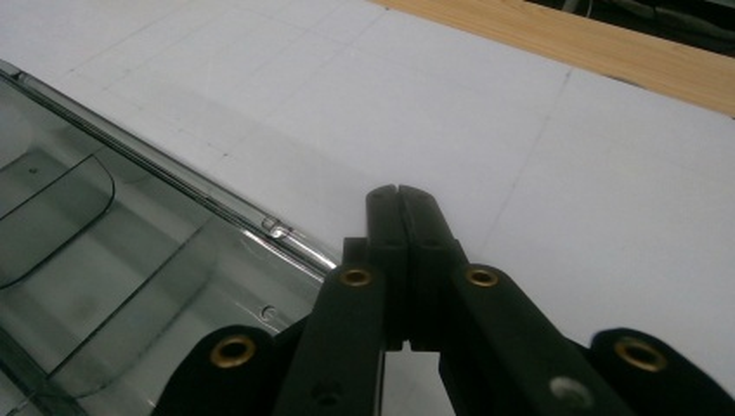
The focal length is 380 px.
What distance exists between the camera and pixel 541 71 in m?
0.21

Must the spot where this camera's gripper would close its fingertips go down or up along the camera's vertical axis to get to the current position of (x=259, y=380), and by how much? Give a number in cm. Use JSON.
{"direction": "down", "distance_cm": 1.8}

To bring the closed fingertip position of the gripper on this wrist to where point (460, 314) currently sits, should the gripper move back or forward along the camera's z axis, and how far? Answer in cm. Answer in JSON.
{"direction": "back", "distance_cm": 4.7}

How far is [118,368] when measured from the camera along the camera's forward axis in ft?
0.37

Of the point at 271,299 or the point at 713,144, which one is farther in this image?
the point at 713,144

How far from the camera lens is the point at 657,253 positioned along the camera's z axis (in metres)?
0.15

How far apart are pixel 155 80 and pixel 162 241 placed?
106mm

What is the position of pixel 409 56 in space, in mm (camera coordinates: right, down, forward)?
(25, -88, 219)

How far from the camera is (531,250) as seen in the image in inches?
5.78

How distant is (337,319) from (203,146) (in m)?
0.15

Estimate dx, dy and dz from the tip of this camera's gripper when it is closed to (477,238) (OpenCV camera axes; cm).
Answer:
(3.5, 0.6, 3.7)

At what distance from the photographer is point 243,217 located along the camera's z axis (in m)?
0.15

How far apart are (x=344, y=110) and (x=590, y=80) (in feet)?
0.45

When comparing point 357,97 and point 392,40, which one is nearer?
point 357,97

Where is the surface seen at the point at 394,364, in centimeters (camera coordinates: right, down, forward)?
(0.9, 4.9, 11.8)

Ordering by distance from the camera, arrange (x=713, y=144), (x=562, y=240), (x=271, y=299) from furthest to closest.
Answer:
(x=713, y=144)
(x=562, y=240)
(x=271, y=299)

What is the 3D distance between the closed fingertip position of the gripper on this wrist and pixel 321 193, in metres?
0.06

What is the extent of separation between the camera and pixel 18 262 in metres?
0.14

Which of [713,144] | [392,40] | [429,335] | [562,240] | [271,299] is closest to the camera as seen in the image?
[429,335]

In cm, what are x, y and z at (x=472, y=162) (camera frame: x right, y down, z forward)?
(4.8, -2.1, 17.3)

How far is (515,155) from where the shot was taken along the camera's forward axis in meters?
0.17

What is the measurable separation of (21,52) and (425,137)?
24.2cm

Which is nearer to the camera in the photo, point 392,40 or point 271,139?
point 271,139

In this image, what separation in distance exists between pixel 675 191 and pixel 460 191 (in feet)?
0.31

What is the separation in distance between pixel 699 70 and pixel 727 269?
166 mm

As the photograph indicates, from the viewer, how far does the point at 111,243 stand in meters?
0.15

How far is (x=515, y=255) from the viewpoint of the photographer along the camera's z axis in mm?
145
